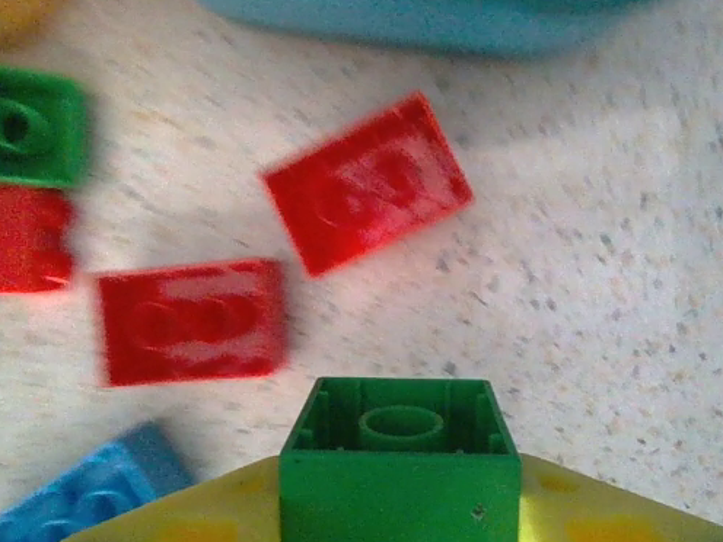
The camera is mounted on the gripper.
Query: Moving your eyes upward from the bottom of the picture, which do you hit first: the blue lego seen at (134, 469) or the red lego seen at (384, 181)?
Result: the blue lego
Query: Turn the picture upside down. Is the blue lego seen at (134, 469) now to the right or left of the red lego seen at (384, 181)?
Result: right
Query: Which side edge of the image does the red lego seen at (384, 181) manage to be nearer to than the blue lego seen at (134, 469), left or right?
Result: right
